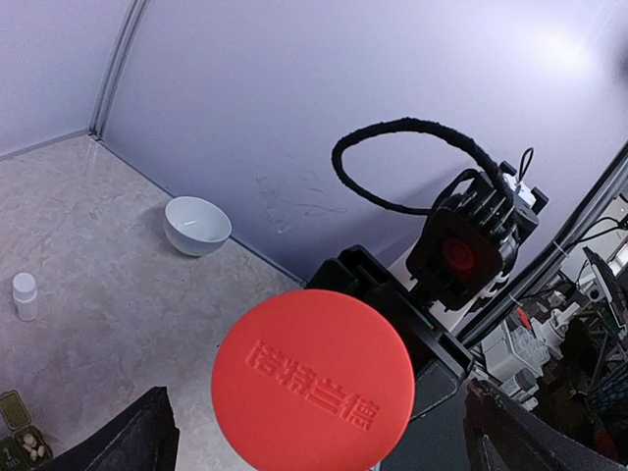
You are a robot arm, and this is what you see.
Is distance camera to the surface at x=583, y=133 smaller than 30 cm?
No
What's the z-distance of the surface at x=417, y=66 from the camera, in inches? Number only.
21
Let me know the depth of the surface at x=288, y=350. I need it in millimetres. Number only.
81
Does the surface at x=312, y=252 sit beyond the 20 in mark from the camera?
Yes
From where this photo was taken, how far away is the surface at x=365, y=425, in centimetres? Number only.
7
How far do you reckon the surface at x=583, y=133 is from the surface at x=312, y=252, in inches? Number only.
24
